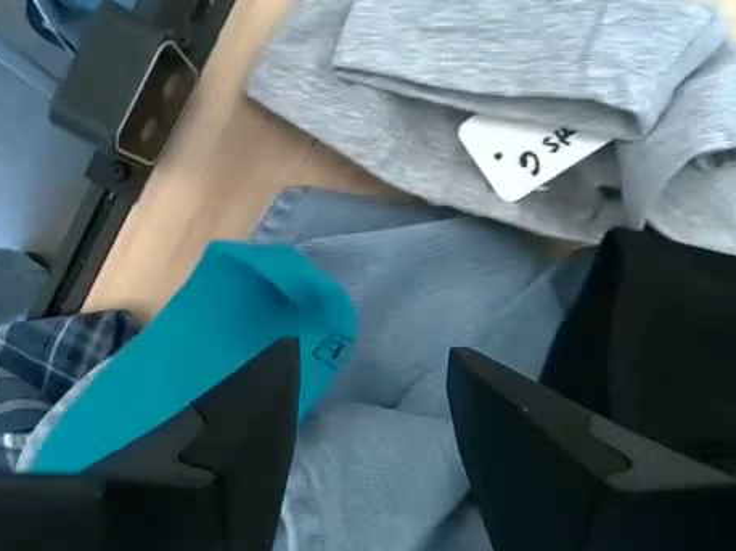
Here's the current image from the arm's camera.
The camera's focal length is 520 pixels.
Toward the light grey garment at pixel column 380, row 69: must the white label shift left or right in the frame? left
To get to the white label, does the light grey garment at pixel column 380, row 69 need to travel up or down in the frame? down
